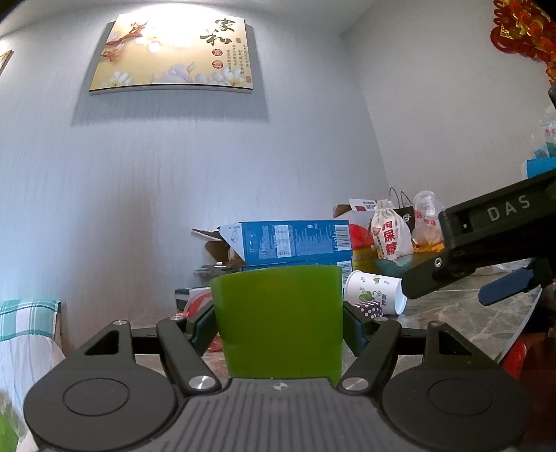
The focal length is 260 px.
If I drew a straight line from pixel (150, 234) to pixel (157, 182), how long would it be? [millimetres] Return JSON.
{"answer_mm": 174}
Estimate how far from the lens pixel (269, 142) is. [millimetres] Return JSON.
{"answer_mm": 937}
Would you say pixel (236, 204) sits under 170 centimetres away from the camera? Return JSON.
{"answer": true}
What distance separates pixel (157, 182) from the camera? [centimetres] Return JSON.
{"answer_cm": 75.6}
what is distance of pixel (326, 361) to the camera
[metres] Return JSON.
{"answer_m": 0.113}
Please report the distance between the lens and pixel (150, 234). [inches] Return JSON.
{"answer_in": 28.7}
